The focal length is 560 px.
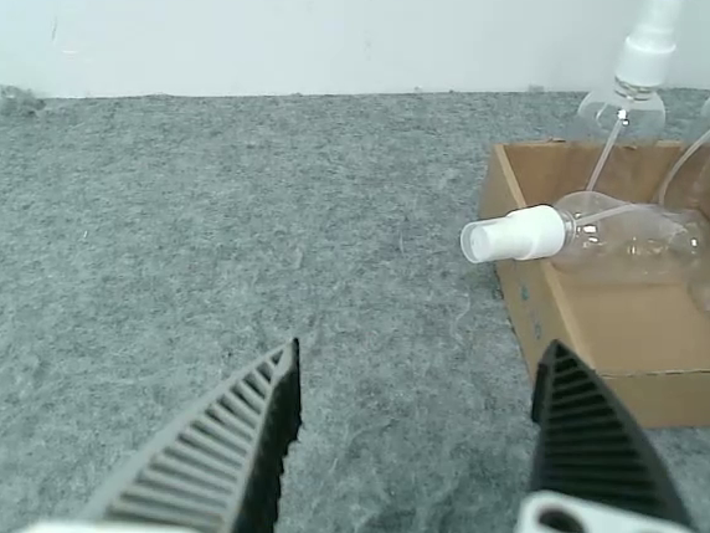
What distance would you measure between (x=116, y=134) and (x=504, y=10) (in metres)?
0.35

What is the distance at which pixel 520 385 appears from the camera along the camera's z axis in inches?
12.41

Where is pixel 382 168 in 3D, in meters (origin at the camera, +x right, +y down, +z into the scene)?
(0.022, -0.076, 0.431)

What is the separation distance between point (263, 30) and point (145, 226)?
0.731 ft

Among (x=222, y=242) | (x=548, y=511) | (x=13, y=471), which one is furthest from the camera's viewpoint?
(x=222, y=242)

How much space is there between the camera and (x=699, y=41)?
521 millimetres

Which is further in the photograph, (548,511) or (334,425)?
(334,425)

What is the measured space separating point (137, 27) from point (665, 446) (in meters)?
0.50

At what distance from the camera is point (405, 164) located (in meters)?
0.43

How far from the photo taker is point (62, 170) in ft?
1.40

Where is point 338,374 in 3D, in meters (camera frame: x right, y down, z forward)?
(-0.009, 0.061, 0.318)

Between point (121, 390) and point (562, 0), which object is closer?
point (121, 390)

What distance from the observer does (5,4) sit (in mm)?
475

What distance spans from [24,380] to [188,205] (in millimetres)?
153

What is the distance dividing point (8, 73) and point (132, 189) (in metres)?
0.22

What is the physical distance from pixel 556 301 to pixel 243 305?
18.3cm

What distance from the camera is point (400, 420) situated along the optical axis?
30.1 cm

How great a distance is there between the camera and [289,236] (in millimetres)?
384

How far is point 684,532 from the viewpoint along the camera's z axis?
2.85 inches

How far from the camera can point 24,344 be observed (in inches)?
12.99

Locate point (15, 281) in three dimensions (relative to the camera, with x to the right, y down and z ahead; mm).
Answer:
(-215, 9, 360)

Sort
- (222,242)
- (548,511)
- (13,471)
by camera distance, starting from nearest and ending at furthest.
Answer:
(548,511), (13,471), (222,242)

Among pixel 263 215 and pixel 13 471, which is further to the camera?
pixel 263 215
